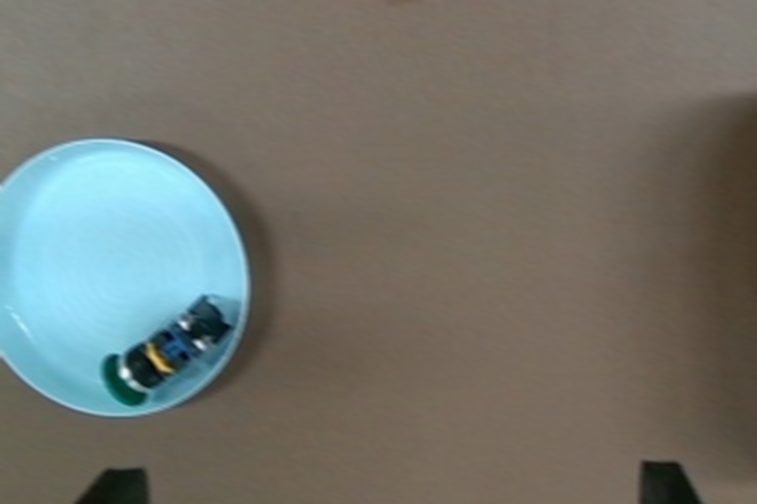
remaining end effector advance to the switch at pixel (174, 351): 35.1 centimetres
